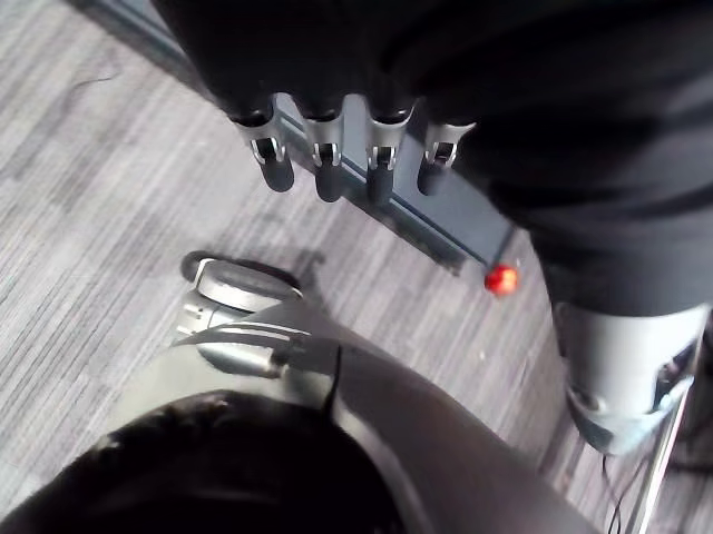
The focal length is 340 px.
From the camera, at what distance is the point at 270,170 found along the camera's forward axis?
144 mm

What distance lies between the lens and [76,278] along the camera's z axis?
18.76 inches

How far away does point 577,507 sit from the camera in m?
0.769

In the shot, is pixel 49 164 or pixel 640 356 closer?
pixel 640 356

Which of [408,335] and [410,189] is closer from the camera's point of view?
[410,189]

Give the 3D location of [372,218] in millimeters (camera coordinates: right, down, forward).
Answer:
(10, -108, 631)

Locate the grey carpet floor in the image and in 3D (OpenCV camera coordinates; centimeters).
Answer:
[100, 167], at (-38.1, -15.6, 48.5)

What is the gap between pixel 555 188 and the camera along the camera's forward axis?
6.5 centimetres

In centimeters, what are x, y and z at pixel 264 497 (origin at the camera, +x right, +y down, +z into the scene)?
(-2.9, 6.2, 9.5)

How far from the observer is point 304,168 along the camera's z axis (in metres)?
0.585

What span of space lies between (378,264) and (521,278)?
0.330 metres

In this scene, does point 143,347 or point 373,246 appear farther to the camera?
point 373,246

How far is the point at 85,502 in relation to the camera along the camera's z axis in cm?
8.9

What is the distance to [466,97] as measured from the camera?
0.061 metres

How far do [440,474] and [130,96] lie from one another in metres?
0.630

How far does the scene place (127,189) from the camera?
0.497 metres

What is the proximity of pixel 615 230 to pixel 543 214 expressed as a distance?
1.3 cm

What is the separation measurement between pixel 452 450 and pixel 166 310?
1.709 ft
